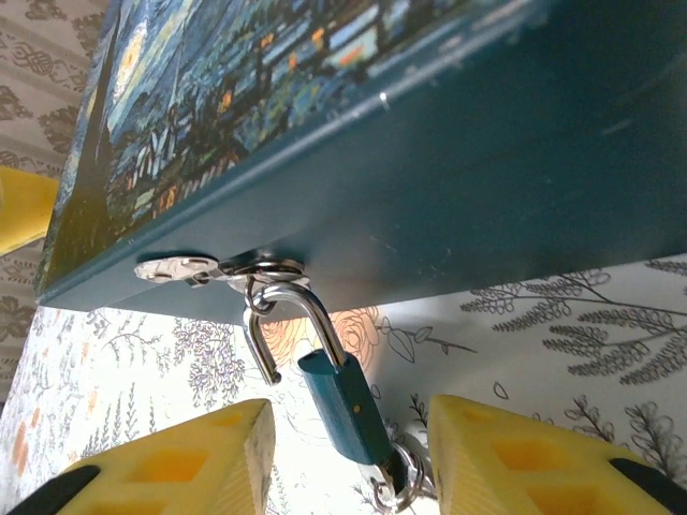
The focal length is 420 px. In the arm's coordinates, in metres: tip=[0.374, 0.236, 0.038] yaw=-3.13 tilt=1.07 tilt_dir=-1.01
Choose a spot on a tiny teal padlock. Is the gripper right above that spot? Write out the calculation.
Tiny teal padlock: pixel (339, 391)
Spot straight below the gripper: (362, 417)
Offset right in the picture ≈ -0.002 m
Offset up in the picture ≈ 0.005 m
Picture right, in the arm's axes = (cos(yaw), sin(yaw)) = (cos(-3.13), sin(-3.13)) = (-1.000, -0.012)
Picture up, in the arm's axes = (-sin(yaw), cos(yaw)) = (0.012, -1.000)
Move = offset right × picture right + offset up × picture up = -0.002 × (-1.000, -0.012) + 0.005 × (0.012, -1.000) = (0.002, -0.005) m
New position = tip + move = (0.374, 0.236) + (0.002, -0.005) = (0.376, 0.231) m
Distance to move = √(0.002² + (-0.005)²) = 0.005 m
Lined up (within 0.02 m)? 0.005 < 0.02, so yes
